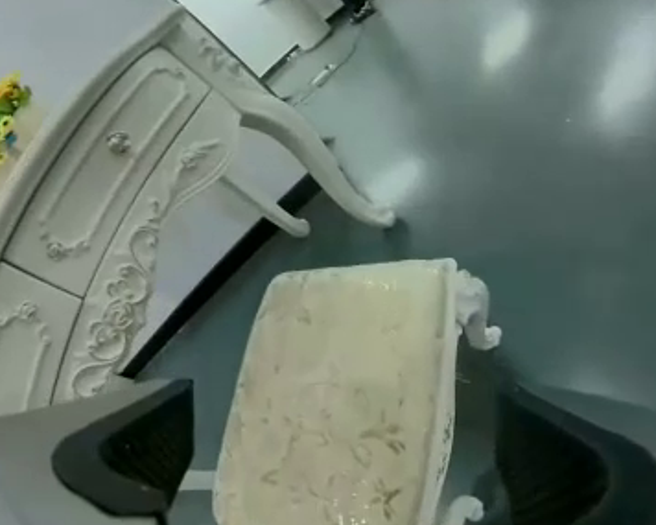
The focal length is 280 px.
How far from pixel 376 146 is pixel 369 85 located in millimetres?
595

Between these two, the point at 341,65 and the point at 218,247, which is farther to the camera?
the point at 341,65

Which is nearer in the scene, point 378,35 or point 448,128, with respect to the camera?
point 448,128

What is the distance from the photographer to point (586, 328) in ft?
1.37

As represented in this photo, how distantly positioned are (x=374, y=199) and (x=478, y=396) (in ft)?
2.22

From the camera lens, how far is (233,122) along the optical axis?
1.477 feet

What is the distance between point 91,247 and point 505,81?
4.125 feet

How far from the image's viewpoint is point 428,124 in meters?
0.95

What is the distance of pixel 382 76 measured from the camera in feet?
4.41

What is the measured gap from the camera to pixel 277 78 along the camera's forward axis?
2755mm

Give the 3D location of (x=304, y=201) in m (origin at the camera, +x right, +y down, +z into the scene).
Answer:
(-0.100, -0.261, 1.181)

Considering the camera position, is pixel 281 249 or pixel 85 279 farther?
pixel 281 249

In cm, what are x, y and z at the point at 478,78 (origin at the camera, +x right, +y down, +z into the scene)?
(59.1, -72.7, 89.5)

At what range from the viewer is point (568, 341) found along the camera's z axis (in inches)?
16.99

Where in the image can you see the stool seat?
(339, 428)

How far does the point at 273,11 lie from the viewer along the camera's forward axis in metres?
2.28

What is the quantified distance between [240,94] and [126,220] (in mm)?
313

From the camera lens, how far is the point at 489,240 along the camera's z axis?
0.63 metres
